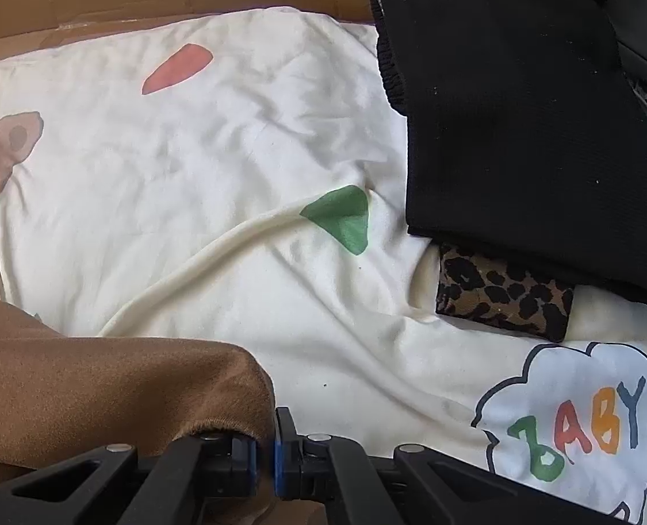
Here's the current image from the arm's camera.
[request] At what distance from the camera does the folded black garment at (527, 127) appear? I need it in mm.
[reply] 238 millimetres.
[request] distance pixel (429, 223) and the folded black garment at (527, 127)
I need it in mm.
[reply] 91 millimetres.
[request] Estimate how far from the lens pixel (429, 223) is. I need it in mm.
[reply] 253 millimetres.
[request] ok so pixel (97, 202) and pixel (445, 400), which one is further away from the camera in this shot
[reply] Pixel (97, 202).
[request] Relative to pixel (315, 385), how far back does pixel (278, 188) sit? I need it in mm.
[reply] 62 millimetres.
